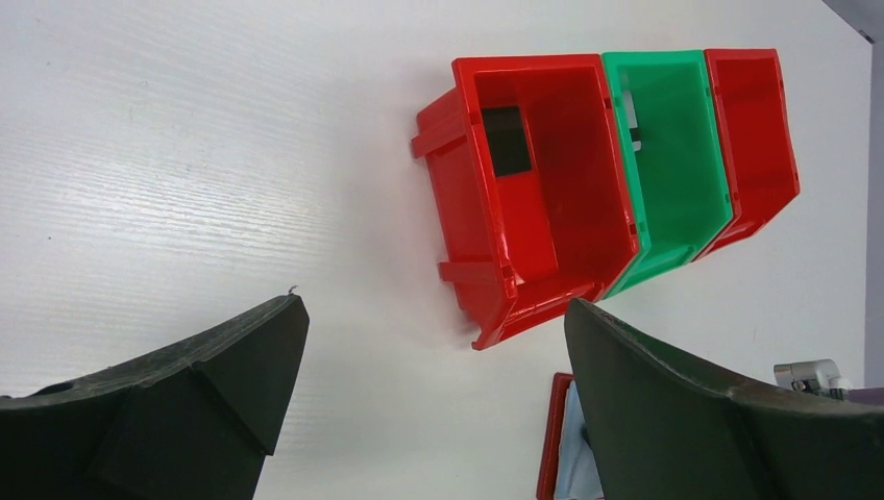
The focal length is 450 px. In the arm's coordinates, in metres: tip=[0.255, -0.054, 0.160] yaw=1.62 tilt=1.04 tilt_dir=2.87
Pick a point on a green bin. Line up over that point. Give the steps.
Green bin: at (658, 80)
Spot straight below the gripper: (326, 294)
Gap right in the image: about 0.260 m
Gap up in the image: about 0.180 m
Image right, in the arm's axes = (cos(yaw), sin(yaw)) = (cos(1.62), sin(1.62)) = (-0.049, 0.999)
Image up, in the arm's axes = (-sin(yaw), cos(yaw)) = (-0.999, -0.049)
Move = gap right * image right + gap up * image up = 0.260 * (-0.049, 0.999) + 0.180 * (-0.999, -0.049) = (-0.193, 0.251) m
New position = tip + move = (0.255, -0.054) + (-0.193, 0.251) = (0.062, 0.197) m
Length of the move = sqrt((-0.193)^2 + 0.251^2) = 0.317 m
Lined up already (within 0.02 m)? 0.317 >= 0.02, so no
